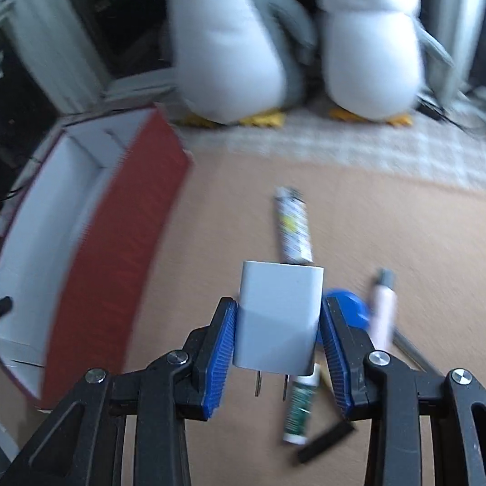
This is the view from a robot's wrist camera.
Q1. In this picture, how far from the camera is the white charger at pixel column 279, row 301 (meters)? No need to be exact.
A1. 0.11 m

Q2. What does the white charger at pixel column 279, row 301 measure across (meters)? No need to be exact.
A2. 0.03 m

